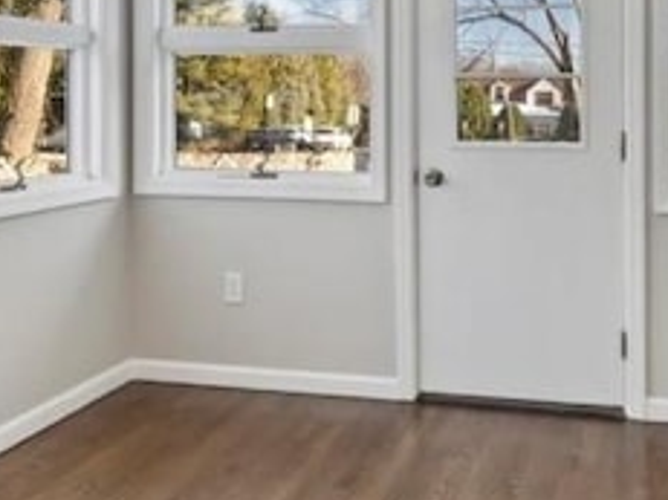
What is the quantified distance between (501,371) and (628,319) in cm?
54

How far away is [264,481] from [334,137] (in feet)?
4.66

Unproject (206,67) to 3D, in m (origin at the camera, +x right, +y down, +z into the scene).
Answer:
(-0.50, -0.75, 4.13)

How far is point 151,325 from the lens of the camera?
14.1 feet

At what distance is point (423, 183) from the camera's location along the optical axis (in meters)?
3.78

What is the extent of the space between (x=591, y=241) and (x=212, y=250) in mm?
1554

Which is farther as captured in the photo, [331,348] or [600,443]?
[331,348]

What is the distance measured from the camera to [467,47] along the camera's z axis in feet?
12.1

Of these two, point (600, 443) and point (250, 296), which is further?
point (250, 296)

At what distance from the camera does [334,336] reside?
3.98m

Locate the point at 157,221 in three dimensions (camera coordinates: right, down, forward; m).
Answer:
(-0.71, -0.13, 4.22)

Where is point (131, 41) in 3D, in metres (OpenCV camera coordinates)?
(-0.80, -0.86, 4.14)

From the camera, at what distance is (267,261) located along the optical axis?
404 cm

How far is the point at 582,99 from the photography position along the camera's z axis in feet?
11.5

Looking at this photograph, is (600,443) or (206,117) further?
(206,117)

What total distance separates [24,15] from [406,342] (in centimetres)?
184

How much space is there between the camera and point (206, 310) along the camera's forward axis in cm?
418

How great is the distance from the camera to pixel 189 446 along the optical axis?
3.53 meters

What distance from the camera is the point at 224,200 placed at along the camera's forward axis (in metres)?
4.09

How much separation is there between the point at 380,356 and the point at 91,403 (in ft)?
3.71

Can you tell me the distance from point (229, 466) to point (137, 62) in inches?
69.4
